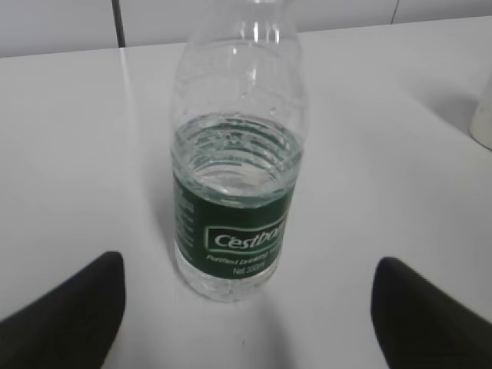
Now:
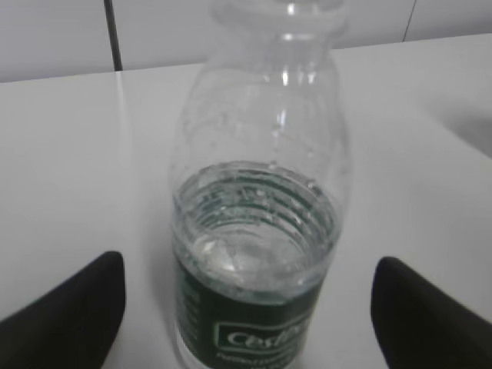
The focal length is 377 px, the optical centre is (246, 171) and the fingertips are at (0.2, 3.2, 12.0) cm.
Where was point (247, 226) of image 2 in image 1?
[234, 166]
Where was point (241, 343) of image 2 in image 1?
[225, 244]
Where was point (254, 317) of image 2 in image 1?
[235, 220]
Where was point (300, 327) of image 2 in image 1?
[271, 234]
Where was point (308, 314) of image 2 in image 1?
[278, 223]
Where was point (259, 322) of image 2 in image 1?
[239, 225]
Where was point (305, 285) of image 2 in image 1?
[274, 195]
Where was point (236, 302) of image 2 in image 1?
[221, 206]
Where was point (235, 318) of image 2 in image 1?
[220, 222]
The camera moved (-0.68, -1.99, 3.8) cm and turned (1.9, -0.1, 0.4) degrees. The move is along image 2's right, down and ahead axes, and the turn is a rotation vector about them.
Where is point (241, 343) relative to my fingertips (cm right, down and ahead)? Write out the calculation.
Same point in image 1: (225, 244)
Lens distortion: small
With the camera's turn undone = (225, 244) rotated by (-1.9, 0.1, -0.4) degrees = (226, 257)
Shift in y = 257 - 343 = -86 px
Pixels from centre = 257 - 171 = 86 px
Depth = (focal length × move down - pixels from centre × move ahead) / shift = (377 × (-1.99) - 86 × 3.8) / (-86) = (-750.23 - 326.8) / (-86) = -1077.03 / (-86) = 12.5 cm
Right of the camera = (x - centre x) × depth / focal length = (241 - 246) × 12.5 / 377 = -0.2 cm
Down from the camera = (y - centre y) × depth / focal length = (343 - 171) × 12.5 / 377 = 5.7 cm
From the fingertips = (right, down, depth) - fingertips = (-0.2, 5.7, 12.5) - (0.2, 3.2, 12.0) = (-0.4, 2.5, 0.5) cm
If I closed now, would that point be between the fingertips? no
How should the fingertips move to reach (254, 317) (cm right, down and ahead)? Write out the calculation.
Same point in image 1: (235, 220)
Lens distortion: small
With the camera's turn undone = (235, 220) rotated by (-1.9, 0.1, -0.4) degrees = (236, 233)
Shift in y = 233 - 317 = -84 px
Pixels from centre = 233 - 171 = 62 px
Depth = (focal length × move down - pixels from centre × move ahead) / shift = (377 × (-1.99) - 62 × 3.8) / (-84) = (-750.23 - 235.6) / (-84) = -985.83 / (-84) = 11.7 cm
Right of the camera = (x - centre x) × depth / focal length = (254 - 246) × 11.7 / 377 = 0.2 cm
Down from the camera = (y - centre y) × depth / focal length = (317 - 171) × 11.7 / 377 = 4.5 cm
From the fingertips = (right, down, depth) - fingertips = (0.2, 4.5, 11.7) - (0.2, 3.2, 12.0) = (0.0, 1.3, -0.3) cm
If I closed now, would that point be between the fingertips? maybe
